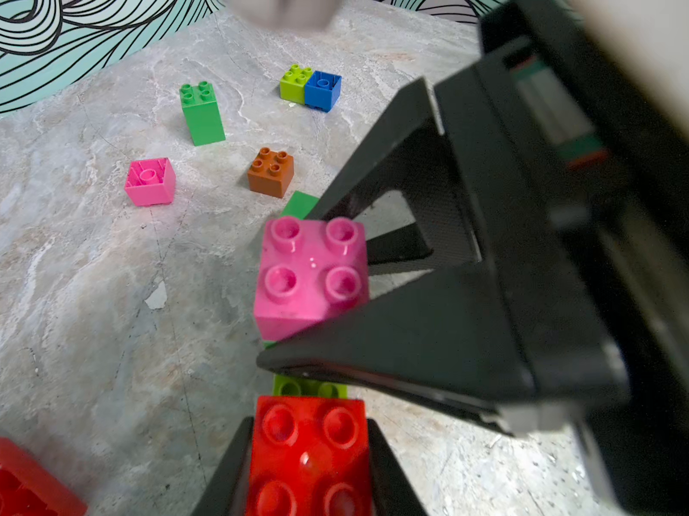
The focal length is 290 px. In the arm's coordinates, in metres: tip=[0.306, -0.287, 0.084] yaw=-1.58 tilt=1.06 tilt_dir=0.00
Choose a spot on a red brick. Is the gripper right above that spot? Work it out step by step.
Red brick: at (308, 459)
Going straight down, the gripper lands at: (305, 427)
Gap right in the picture ~ 0.001 m
Gap up in the picture ~ -0.009 m
Picture right, in the arm's axes = (cos(yaw), sin(yaw)) = (cos(-1.58), sin(-1.58)) = (-0.009, -1.000)
Picture up, in the arm's axes = (-sin(yaw), cos(yaw)) = (1.000, -0.009)
Move = gap right * picture right + gap up * picture up = 0.001 * (-0.009, -1.000) + (-0.009) * (1.000, -0.009) = (-0.009, -0.001) m
New position = tip + move = (0.306, -0.287) + (-0.009, -0.001) = (0.297, -0.288) m
Length of the move = sqrt((-0.009)**2 + (-0.001)**2) = 0.009 m
Lined up (within 0.02 m)? 0.009 < 0.02, so yes
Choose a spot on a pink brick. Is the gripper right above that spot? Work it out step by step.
Pink brick: at (310, 276)
Going straight down, the gripper lands at: (305, 427)
Gap right in the picture ~ 0.003 m
Gap up in the picture ~ 0.031 m
Picture right, in the arm's axes = (cos(yaw), sin(yaw)) = (cos(-1.58), sin(-1.58)) = (-0.009, -1.000)
Picture up, in the arm's axes = (-sin(yaw), cos(yaw)) = (1.000, -0.009)
Move = gap right * picture right + gap up * picture up = 0.003 * (-0.009, -1.000) + 0.031 * (1.000, -0.009) = (0.031, -0.003) m
New position = tip + move = (0.306, -0.287) + (0.031, -0.003) = (0.337, -0.290) m
Length of the move = sqrt(0.031**2 + (-0.003)**2) = 0.031 m
Lined up (within 0.02 m)? 0.031 >= 0.02, so no
